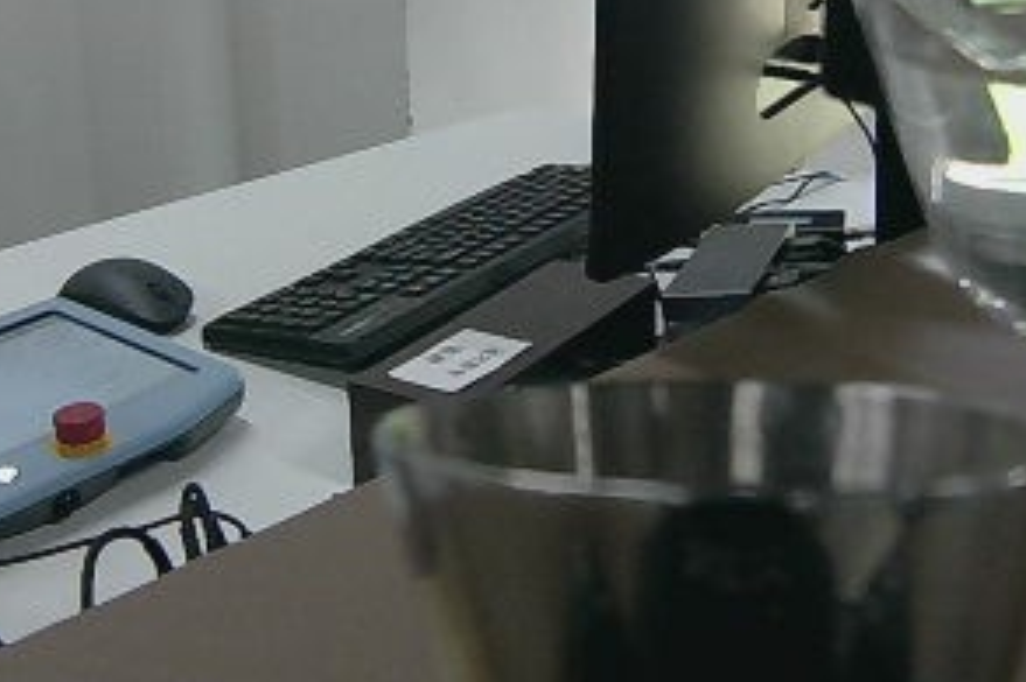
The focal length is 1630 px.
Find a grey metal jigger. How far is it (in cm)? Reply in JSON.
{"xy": [737, 606], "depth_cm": 12.1}
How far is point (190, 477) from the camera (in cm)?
95.8
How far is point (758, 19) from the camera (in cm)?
101.1
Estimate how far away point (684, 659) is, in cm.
12.2
